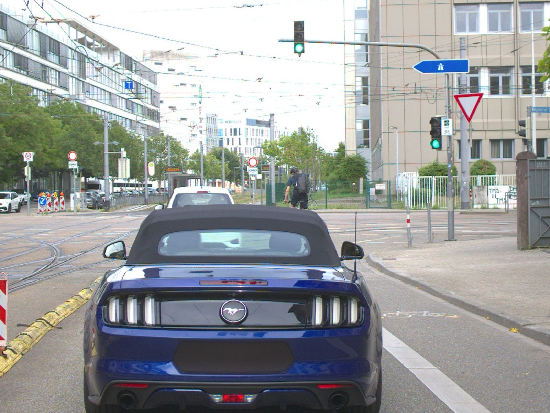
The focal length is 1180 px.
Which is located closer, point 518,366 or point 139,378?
point 139,378

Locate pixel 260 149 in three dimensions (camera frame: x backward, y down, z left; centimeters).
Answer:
(-7208, -349, 87)

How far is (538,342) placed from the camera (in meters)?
11.9

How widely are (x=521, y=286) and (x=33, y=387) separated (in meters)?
9.34

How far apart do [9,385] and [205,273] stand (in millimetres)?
2767

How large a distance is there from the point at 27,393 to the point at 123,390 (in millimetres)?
2396

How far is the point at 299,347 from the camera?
6.51 m

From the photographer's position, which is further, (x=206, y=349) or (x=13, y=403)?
(x=13, y=403)

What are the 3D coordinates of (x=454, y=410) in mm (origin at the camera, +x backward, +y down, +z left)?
(-8297, 1419, -1259)

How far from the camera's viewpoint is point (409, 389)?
29.9ft

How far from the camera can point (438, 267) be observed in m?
21.3

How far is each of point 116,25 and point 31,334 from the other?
1665 centimetres

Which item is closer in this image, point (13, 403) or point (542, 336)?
point (13, 403)

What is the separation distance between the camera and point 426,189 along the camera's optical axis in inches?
2815

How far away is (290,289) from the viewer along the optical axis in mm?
6774

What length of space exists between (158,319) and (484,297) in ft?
32.3

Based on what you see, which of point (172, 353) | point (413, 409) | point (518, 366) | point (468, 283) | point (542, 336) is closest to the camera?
point (172, 353)

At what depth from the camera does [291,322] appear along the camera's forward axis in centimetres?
657

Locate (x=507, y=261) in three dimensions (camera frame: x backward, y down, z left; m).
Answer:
(-21.69, 1.00, -4.27)

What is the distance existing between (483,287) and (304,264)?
10.5 meters

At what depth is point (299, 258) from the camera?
26.9 ft

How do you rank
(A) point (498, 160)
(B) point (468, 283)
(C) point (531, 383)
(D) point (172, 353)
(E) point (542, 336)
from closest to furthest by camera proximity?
(D) point (172, 353)
(C) point (531, 383)
(E) point (542, 336)
(B) point (468, 283)
(A) point (498, 160)

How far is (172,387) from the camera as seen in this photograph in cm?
651
